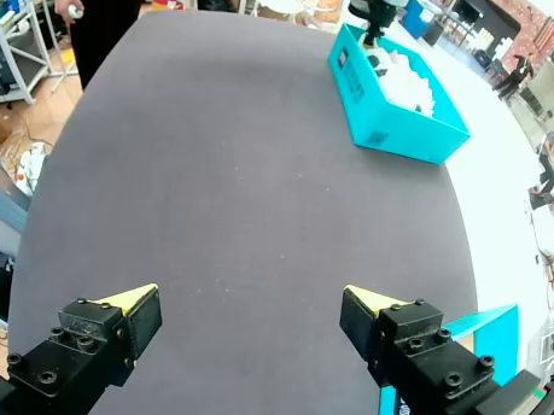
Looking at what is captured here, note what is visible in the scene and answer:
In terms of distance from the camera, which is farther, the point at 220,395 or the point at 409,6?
the point at 409,6

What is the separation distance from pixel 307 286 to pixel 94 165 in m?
0.424

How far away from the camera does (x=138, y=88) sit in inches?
18.32

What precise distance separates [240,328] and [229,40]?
72.7cm

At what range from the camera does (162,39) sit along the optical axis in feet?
1.853

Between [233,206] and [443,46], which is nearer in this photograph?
[233,206]

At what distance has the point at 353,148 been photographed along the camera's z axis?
53.4 cm

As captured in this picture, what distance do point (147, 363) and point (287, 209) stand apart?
332 millimetres

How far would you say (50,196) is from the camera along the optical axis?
31.9 centimetres

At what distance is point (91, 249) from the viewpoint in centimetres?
31.4

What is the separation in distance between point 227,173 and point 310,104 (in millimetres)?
283

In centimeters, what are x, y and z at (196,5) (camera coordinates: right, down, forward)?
(-66.2, -177.7, 162.3)

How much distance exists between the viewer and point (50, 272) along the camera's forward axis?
0.899 ft

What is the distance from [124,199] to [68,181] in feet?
0.431

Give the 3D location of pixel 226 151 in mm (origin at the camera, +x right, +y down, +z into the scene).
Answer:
(-92, -102, 449)

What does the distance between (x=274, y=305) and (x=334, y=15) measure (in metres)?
2.745

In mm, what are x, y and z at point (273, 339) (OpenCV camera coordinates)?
(-2, 193, 336)

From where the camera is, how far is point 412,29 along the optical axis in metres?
3.357

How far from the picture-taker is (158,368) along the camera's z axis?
0.275 metres

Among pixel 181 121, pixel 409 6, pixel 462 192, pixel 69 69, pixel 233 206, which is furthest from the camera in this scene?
pixel 409 6

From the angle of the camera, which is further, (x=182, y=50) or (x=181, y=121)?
(x=182, y=50)

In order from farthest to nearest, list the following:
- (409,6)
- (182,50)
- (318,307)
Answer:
(409,6), (182,50), (318,307)

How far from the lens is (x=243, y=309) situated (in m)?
0.345
